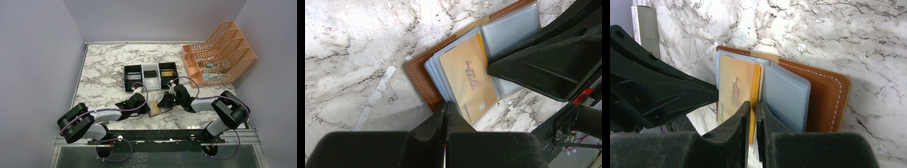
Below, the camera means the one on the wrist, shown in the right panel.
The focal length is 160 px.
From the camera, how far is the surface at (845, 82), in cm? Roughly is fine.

9 cm.

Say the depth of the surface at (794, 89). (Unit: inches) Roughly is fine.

4 in.

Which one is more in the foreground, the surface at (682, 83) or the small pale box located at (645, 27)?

The surface at (682, 83).

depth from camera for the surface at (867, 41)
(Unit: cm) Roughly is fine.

9 cm.

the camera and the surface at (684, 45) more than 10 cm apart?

Yep.

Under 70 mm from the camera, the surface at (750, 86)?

Nope.

